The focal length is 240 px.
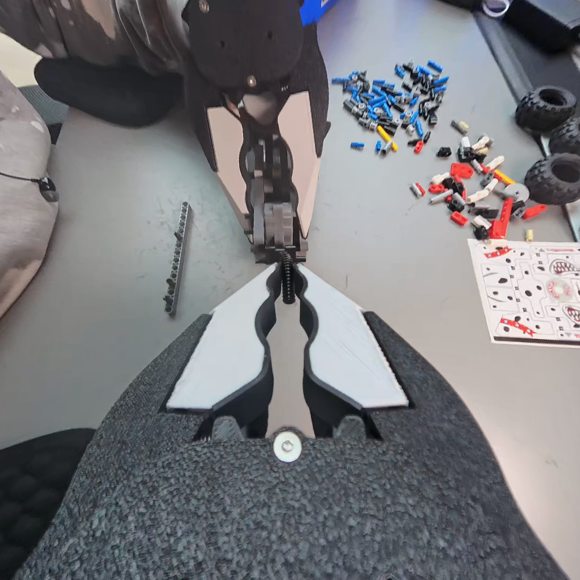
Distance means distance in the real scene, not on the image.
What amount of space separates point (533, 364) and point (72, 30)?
569 millimetres

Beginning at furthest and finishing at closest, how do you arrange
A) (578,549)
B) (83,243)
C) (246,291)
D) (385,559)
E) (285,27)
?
1. (83,243)
2. (578,549)
3. (285,27)
4. (246,291)
5. (385,559)

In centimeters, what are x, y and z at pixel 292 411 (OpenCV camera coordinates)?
(0.2, 9.9, 19.8)

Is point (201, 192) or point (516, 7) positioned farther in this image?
point (516, 7)

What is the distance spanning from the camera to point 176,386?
0.068 meters

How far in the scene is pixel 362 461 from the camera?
0.049 meters

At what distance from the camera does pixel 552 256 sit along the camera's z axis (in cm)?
24.6

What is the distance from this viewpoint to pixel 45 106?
0.382 meters

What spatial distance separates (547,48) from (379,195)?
1.267 feet

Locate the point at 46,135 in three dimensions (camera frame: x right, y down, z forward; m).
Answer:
(-0.261, -0.165, 0.261)

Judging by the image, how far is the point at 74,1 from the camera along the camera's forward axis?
0.242m

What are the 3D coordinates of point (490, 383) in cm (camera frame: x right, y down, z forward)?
(17.1, 8.0, 20.7)

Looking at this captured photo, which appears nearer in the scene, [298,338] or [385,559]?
[385,559]

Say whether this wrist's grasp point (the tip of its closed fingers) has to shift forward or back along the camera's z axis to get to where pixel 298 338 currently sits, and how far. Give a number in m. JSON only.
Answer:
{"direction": "forward", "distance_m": 0.065}

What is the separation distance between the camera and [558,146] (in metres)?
0.275

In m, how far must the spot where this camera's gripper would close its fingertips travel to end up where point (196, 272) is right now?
0.124

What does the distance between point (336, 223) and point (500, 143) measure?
0.237 metres

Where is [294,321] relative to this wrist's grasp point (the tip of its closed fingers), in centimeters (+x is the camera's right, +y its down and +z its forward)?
(0.4, 4.3, 7.0)

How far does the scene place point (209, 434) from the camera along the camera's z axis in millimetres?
61

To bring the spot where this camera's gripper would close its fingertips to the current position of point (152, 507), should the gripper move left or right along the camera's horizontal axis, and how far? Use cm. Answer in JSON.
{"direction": "left", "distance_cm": 2.4}

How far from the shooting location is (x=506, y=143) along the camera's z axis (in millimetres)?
298

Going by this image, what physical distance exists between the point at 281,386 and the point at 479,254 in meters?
0.236

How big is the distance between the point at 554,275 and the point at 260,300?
0.305 m

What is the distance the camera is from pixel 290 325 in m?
0.222

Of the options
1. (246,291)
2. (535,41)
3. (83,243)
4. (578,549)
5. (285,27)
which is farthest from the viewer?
(535,41)

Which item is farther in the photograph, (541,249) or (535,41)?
(535,41)

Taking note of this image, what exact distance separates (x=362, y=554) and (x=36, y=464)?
238 mm
